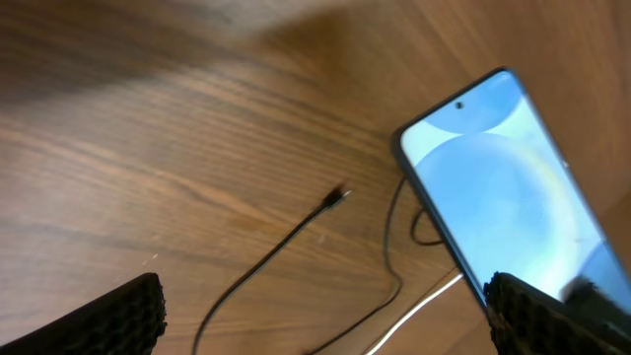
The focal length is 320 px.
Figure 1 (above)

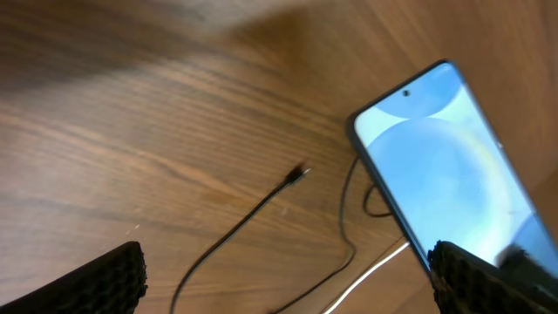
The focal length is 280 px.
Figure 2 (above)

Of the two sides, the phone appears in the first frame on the right.
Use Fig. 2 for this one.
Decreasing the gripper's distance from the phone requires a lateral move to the right.
